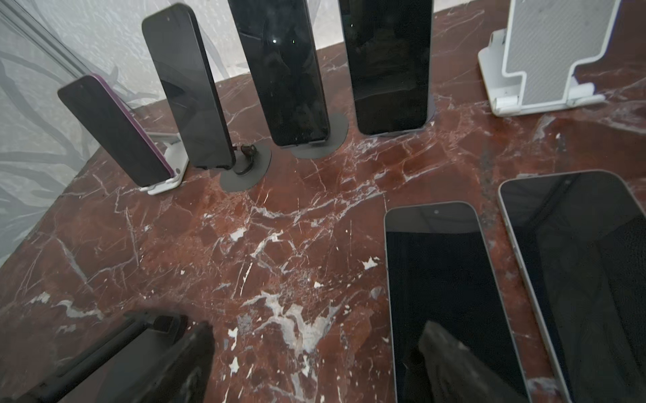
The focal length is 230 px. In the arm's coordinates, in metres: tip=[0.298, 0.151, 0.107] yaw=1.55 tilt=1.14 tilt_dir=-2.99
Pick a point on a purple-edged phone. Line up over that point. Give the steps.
Purple-edged phone: pixel (115, 133)
Going straight down, the gripper lands at: (360, 354)
Offset right in the picture ≈ -0.287 m
Offset up in the picture ≈ 0.250 m
Picture right, in the arm's axes = (cos(yaw), sin(yaw)) = (cos(1.55), sin(1.55)) = (0.021, 1.000)
Picture up, in the arm's axes = (-sin(yaw), cos(yaw)) = (-1.000, 0.021)
Move = offset right * picture right + offset up * picture up = -0.287 * (0.021, 1.000) + 0.250 * (-1.000, 0.021) = (-0.256, -0.282) m
New position = tip + move = (0.298, 0.151) + (-0.256, -0.282) = (0.042, -0.131) m
Distance to move = sqrt((-0.256)^2 + (-0.282)^2) = 0.381 m
Lined up before moving (within 0.02 m)? 0.381 >= 0.02, so no
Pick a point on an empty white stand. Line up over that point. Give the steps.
Empty white stand: pixel (545, 55)
Going straight down, the gripper lands at: (360, 354)
Offset right in the picture ≈ 0.191 m
Offset up in the picture ≈ 0.188 m
Picture right, in the arm's axes = (cos(yaw), sin(yaw)) = (cos(1.55), sin(1.55)) = (0.021, 1.000)
Picture up, in the arm's axes = (-sin(yaw), cos(yaw)) = (-1.000, 0.021)
Move = offset right * picture right + offset up * picture up = 0.191 * (0.021, 1.000) + 0.188 * (-1.000, 0.021) = (-0.184, 0.195) m
New position = tip + move = (0.298, 0.151) + (-0.184, 0.195) = (0.114, 0.346) m
Distance to move = sqrt((-0.184)^2 + 0.195^2) = 0.268 m
Lined up before moving (within 0.02 m)? 0.268 >= 0.02, so no
